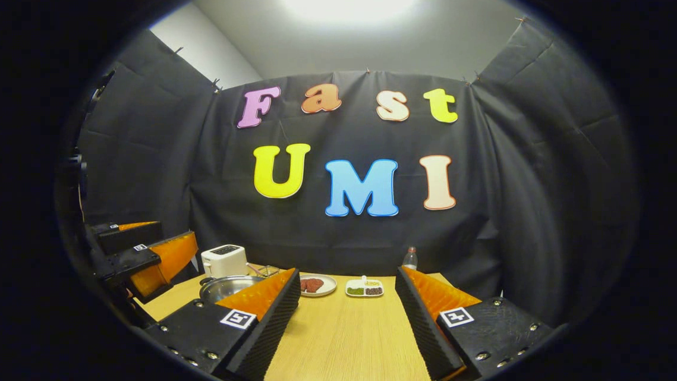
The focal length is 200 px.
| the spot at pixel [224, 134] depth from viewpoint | 40.7 inches |
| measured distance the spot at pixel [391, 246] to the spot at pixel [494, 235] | 21.4 inches |
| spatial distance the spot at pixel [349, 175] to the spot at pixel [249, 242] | 27.6 inches |
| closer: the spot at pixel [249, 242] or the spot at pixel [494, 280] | the spot at pixel [494, 280] |
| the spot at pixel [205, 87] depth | 39.6 inches |
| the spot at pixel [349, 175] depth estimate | 36.7 inches |
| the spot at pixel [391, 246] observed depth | 34.2 inches |
